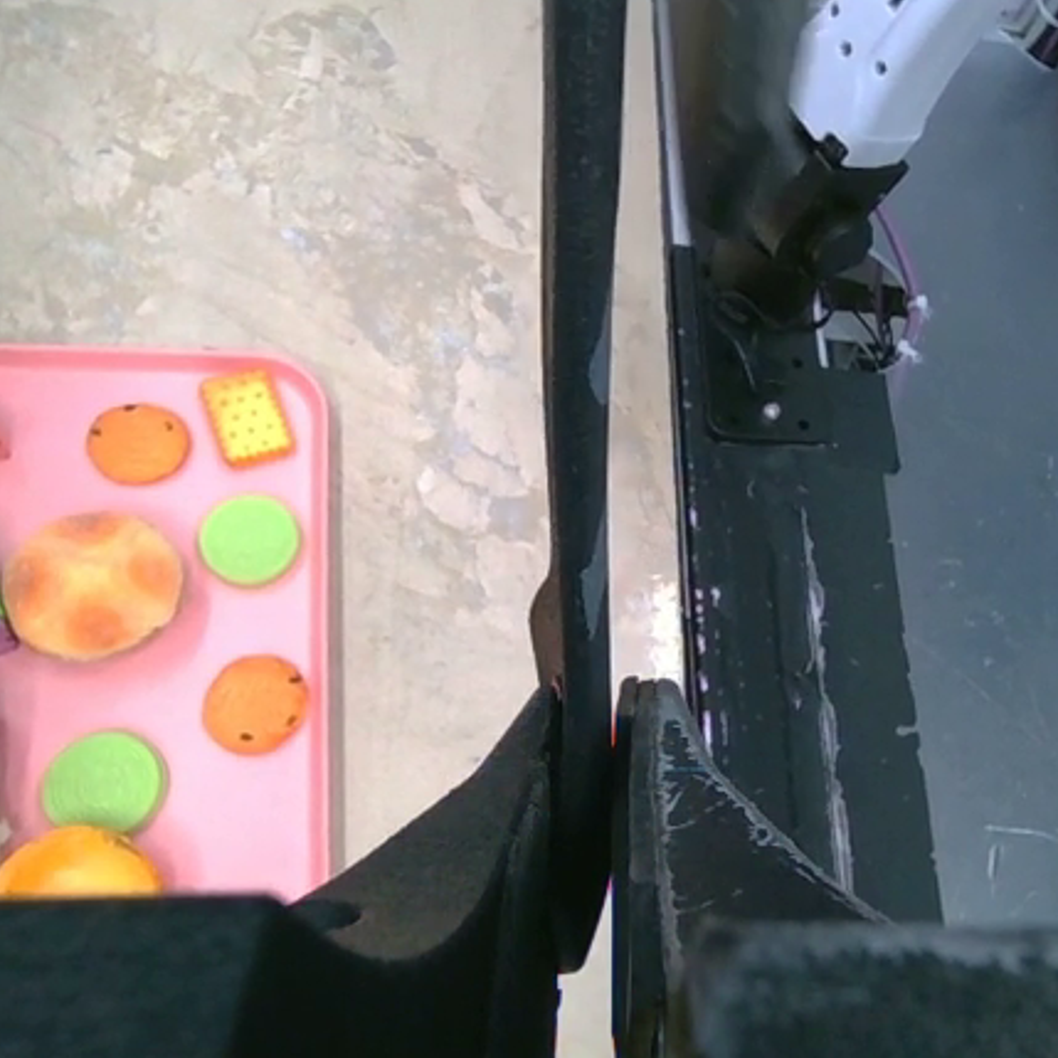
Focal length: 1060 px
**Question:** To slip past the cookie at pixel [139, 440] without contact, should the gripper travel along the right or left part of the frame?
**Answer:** Right.

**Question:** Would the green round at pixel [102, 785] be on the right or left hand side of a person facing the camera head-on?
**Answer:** Right.

